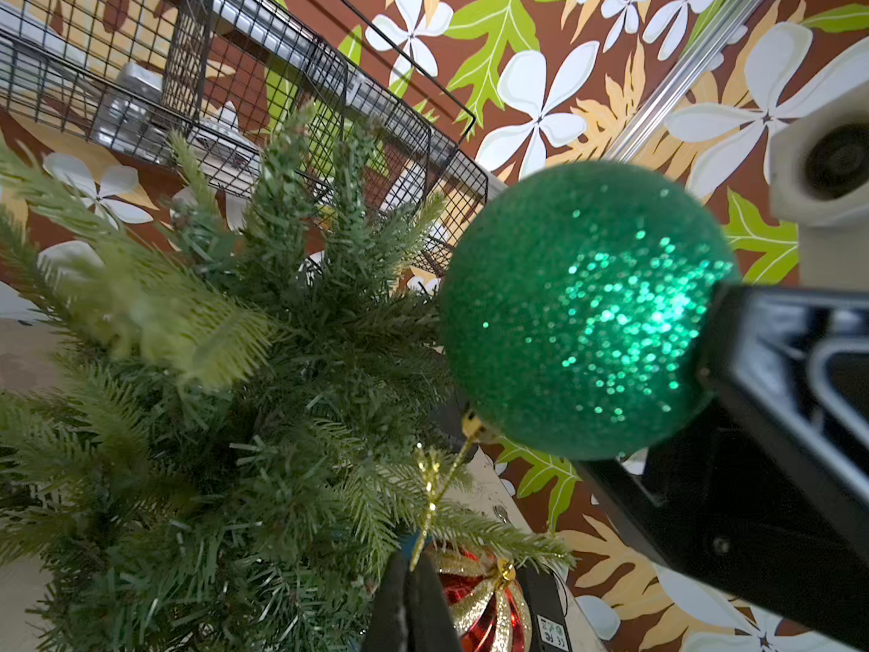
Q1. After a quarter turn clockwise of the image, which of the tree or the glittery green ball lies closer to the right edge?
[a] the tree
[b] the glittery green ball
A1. [b]

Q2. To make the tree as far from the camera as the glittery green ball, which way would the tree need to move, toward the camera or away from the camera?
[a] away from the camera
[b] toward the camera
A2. [b]

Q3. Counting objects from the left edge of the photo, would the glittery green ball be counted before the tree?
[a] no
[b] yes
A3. [a]

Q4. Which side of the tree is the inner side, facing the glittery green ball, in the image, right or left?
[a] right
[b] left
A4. [a]

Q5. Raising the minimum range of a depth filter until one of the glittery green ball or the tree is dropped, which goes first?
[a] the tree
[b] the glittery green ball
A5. [b]

